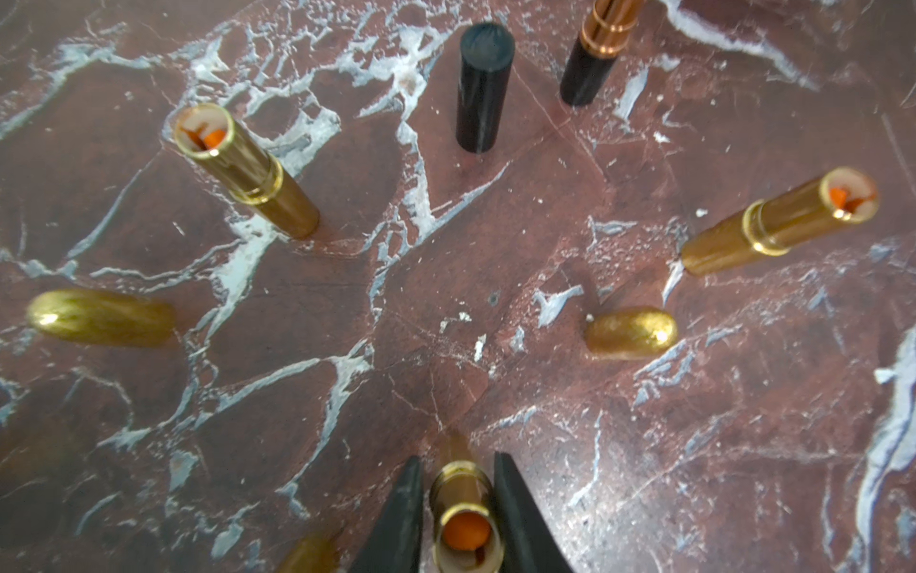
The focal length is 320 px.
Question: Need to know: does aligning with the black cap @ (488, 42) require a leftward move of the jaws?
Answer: nope

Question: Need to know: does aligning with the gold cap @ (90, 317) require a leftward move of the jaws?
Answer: yep

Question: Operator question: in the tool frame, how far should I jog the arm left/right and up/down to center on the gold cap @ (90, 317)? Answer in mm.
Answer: left 124, up 30

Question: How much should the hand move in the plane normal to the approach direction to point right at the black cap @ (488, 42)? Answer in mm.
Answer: right 11, up 109

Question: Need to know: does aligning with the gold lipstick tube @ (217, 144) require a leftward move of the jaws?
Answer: yep

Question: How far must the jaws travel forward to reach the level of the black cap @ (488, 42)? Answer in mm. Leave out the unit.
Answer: 77

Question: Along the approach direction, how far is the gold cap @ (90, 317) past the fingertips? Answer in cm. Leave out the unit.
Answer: 3.0

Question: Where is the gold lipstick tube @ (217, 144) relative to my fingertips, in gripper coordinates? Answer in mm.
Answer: left 70, up 80, forward 39

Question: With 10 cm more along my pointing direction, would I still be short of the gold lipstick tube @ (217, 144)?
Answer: nope

